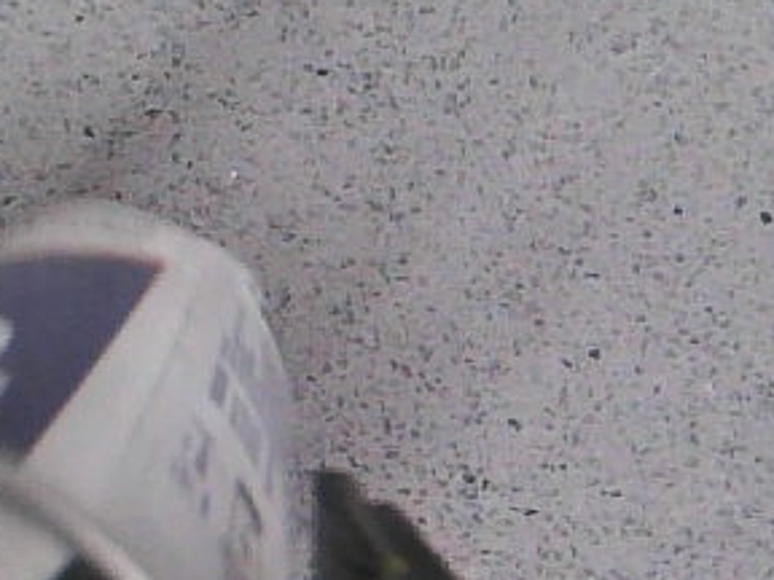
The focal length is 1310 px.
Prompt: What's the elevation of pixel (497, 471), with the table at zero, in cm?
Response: 0.0 centimetres.

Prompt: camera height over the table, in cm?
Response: 31.2 centimetres.

